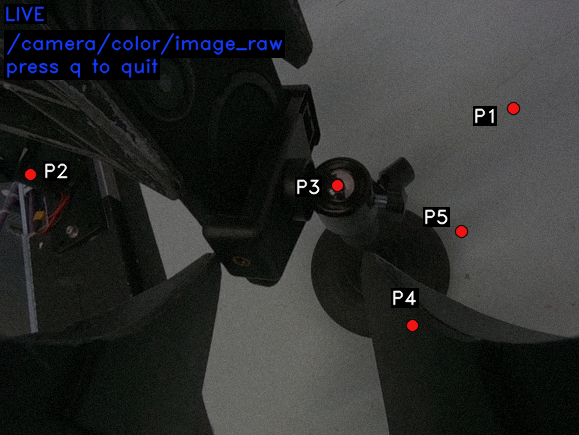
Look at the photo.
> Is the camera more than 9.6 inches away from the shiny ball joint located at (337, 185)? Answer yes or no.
no
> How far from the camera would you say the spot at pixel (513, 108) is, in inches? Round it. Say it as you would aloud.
twelve inches
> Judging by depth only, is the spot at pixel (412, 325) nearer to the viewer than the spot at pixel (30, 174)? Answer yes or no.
yes
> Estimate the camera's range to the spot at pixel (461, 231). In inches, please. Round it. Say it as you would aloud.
twelve inches
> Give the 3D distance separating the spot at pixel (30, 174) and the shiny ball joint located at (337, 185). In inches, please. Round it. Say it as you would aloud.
fifteen inches
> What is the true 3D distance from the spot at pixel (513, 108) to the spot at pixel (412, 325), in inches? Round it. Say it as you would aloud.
twelve inches
